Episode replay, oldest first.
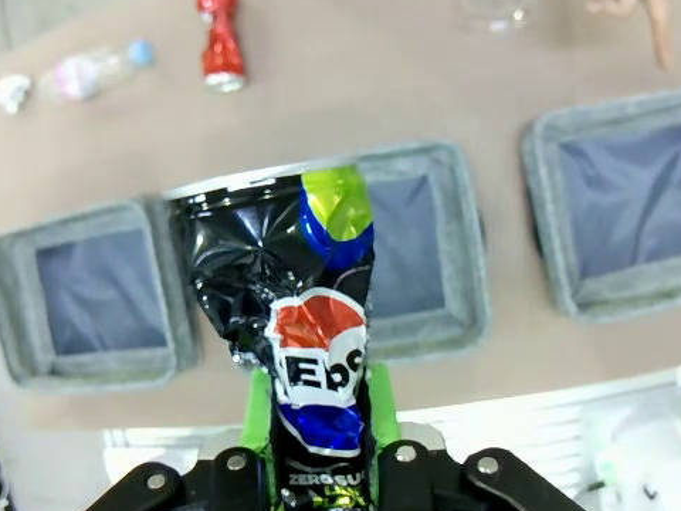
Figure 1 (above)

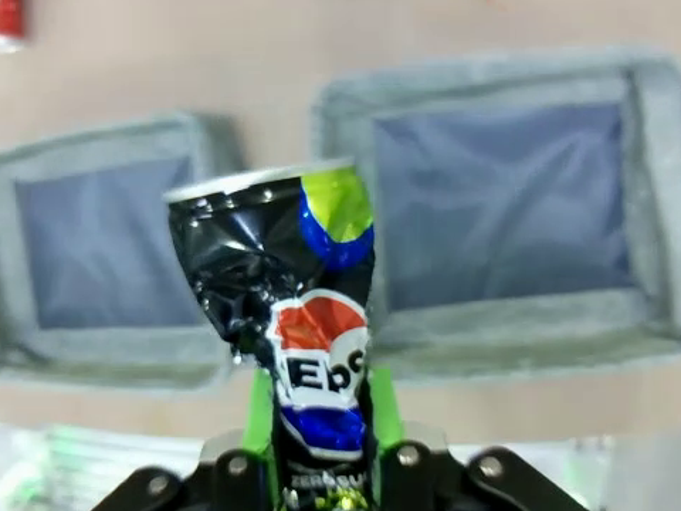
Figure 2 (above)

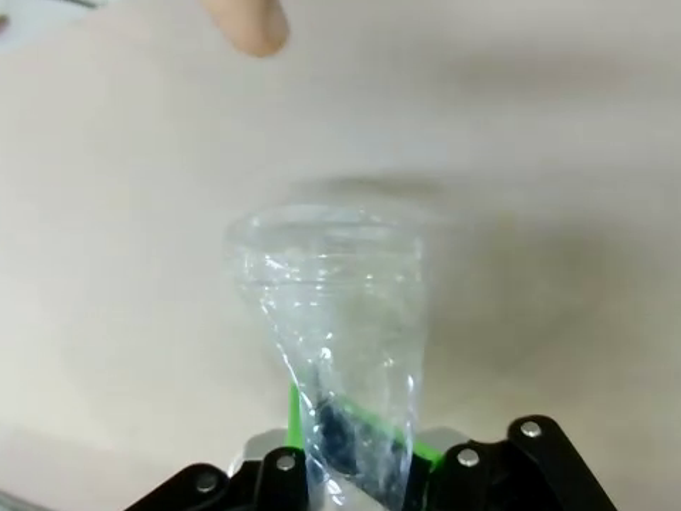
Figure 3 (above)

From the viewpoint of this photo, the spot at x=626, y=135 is 155mm away.
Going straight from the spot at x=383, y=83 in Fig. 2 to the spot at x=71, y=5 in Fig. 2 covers 337mm.
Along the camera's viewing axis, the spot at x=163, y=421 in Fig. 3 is 228mm out.
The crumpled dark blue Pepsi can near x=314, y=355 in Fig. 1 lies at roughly 123mm from the camera.
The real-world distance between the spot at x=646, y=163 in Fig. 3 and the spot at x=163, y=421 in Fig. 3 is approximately 230mm.
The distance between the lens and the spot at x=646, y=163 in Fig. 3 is 155mm.
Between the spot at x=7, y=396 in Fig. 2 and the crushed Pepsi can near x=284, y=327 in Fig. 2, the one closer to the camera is the crushed Pepsi can near x=284, y=327 in Fig. 2.
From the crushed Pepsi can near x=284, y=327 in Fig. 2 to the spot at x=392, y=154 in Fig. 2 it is 310mm.
